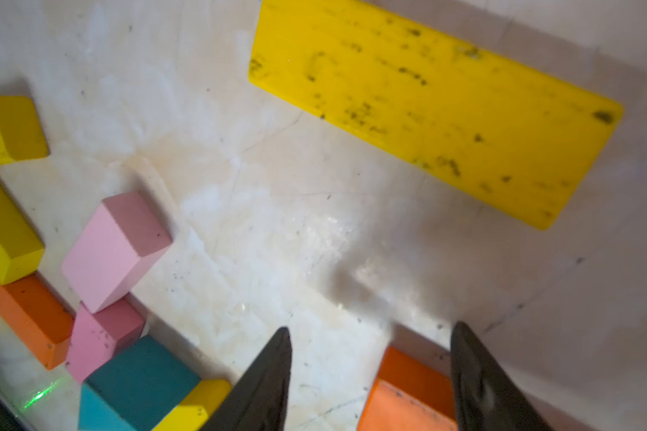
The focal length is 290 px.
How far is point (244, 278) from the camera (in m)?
0.124
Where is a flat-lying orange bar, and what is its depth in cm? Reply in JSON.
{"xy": [407, 398], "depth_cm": 9.3}
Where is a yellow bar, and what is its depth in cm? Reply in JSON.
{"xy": [434, 97], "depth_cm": 7.1}
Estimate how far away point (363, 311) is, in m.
0.107
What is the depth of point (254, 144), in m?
0.108
